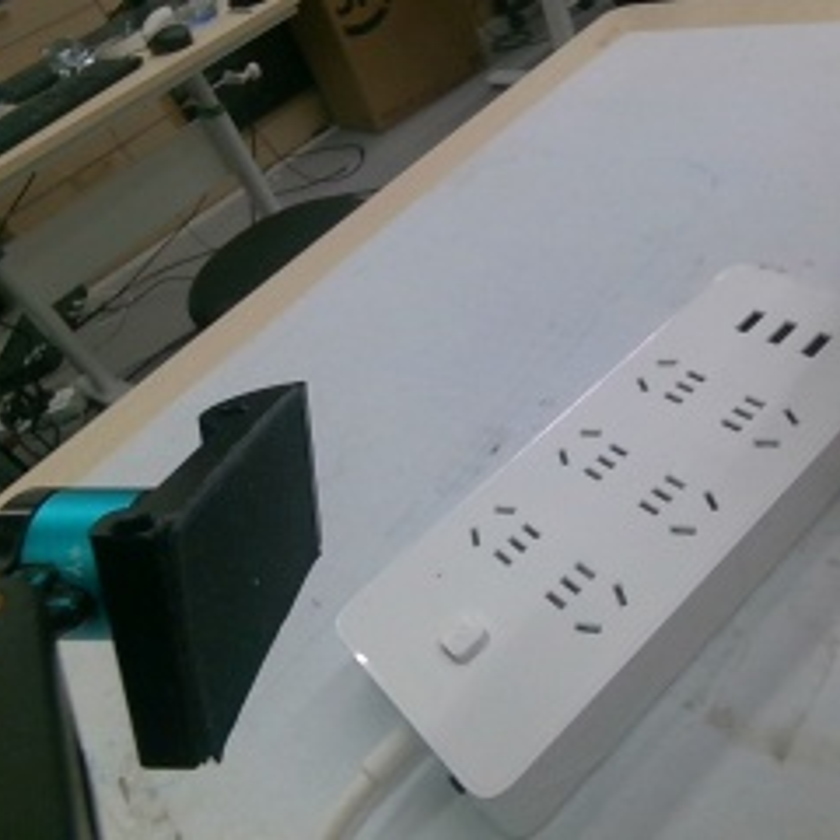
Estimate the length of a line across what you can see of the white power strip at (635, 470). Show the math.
True size ~ 9.1 cm
Edge pixels: (570, 406), (751, 586)
Apparent size = sqrt((751 - 570)**2 + (586 - 406)**2) = 255 px
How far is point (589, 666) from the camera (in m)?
0.209
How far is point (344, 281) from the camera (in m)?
0.470
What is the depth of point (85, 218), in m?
1.632
